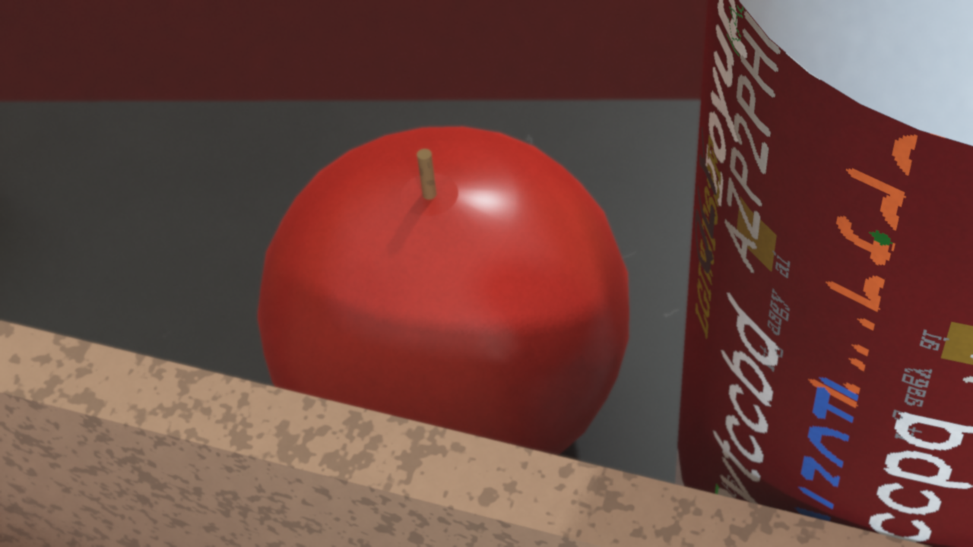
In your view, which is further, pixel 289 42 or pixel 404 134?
pixel 289 42

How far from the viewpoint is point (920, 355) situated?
0.579ft

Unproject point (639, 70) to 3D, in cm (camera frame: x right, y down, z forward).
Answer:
(7.3, -9.7, 72.1)

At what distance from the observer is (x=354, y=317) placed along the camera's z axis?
258mm

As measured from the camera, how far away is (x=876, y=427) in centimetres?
19.1

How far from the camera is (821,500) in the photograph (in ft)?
0.686

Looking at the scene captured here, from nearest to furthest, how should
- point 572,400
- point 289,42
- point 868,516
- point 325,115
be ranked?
point 868,516 → point 572,400 → point 325,115 → point 289,42

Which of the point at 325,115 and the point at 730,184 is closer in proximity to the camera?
the point at 730,184

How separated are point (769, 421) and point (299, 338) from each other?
0.094 meters

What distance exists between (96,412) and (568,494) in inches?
2.87

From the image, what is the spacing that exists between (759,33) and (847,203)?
0.021 metres

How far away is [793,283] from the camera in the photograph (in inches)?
7.18

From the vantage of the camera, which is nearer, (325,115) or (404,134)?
(404,134)

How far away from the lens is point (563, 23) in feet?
2.302

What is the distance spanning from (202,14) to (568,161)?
39.6cm

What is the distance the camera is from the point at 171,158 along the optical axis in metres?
0.367

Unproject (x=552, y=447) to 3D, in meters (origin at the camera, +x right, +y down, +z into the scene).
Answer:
(0.012, 0.032, 0.275)

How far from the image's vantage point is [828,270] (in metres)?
0.175

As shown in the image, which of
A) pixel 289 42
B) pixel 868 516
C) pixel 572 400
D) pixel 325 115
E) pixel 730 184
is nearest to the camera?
pixel 730 184

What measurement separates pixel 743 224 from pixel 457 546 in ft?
0.226

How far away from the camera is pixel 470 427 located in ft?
0.858

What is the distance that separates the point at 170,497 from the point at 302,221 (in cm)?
5.8

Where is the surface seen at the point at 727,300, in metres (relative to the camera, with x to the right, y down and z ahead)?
(0.032, 0.004, 0.201)
